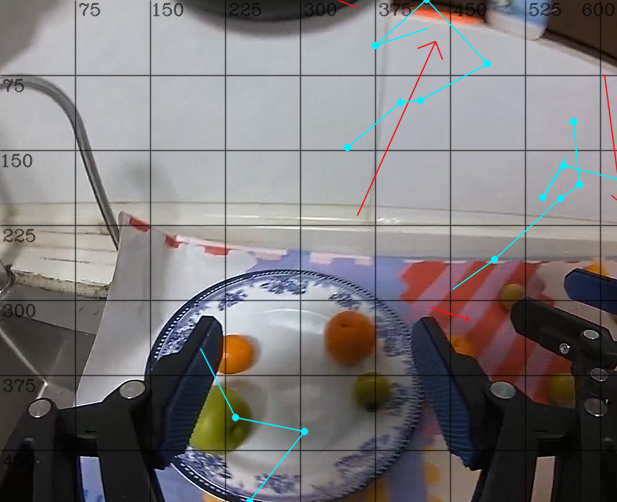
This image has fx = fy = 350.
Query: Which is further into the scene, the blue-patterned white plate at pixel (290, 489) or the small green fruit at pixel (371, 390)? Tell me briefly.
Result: The small green fruit.
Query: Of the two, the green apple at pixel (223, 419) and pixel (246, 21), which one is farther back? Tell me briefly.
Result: Pixel (246, 21) is deeper.
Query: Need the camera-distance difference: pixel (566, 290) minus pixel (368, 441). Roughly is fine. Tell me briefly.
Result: Roughly -0.06 meters.
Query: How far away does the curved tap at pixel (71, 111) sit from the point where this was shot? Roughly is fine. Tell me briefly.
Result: 0.18 meters.
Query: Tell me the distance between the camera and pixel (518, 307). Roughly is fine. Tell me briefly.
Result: About 0.14 meters.
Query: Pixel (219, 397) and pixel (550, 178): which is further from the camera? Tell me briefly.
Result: Pixel (550, 178) is deeper.
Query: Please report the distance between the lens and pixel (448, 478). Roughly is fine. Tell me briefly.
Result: Its depth is about 0.19 meters.
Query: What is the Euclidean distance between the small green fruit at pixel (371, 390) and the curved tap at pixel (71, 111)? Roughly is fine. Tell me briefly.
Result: It comes to 0.29 meters.
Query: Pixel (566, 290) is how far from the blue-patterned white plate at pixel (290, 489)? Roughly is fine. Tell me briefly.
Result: That's roughly 0.21 meters.
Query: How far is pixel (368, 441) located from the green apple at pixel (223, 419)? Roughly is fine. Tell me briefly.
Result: Around 0.10 meters, point to point.
